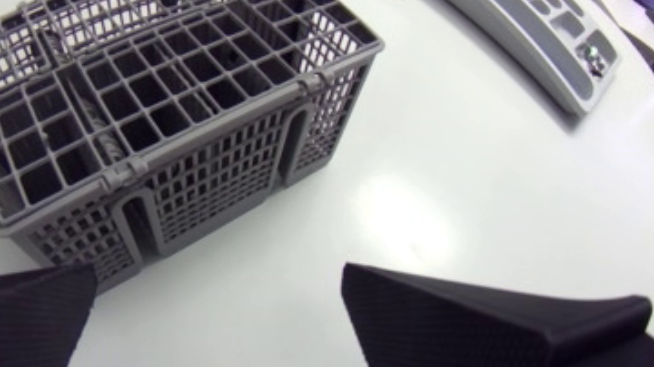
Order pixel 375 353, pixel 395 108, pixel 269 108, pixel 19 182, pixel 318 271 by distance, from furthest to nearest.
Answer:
1. pixel 395 108
2. pixel 318 271
3. pixel 269 108
4. pixel 19 182
5. pixel 375 353

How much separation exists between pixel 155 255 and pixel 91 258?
0.203 feet

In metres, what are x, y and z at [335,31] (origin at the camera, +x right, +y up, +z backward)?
(0.007, 0.082, -0.217)

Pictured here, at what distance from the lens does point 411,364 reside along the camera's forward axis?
0.268 feet

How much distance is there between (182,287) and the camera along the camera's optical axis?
0.799 ft

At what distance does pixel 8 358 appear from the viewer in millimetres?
52

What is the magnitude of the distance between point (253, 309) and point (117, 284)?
8.9 centimetres

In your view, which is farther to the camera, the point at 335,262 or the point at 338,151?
the point at 338,151

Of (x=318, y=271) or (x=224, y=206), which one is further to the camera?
(x=318, y=271)

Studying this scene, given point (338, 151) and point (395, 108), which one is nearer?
point (338, 151)

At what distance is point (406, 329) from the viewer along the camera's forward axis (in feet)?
0.28

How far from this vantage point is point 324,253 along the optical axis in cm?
28.2

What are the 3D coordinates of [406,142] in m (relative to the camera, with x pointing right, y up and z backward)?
(0.069, 0.034, -0.352)

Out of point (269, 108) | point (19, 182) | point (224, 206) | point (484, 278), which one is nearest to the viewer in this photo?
point (19, 182)

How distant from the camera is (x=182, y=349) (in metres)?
0.22

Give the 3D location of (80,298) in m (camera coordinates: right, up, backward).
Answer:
(-0.059, -0.030, -0.085)

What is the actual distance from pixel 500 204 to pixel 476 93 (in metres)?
0.13

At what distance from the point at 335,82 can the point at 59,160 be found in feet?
0.50

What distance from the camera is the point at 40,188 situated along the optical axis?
0.14m

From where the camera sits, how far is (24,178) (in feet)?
0.43

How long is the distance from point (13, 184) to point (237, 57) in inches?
4.85

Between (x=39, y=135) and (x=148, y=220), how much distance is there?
7.2 centimetres

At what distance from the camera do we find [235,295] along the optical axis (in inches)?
9.86
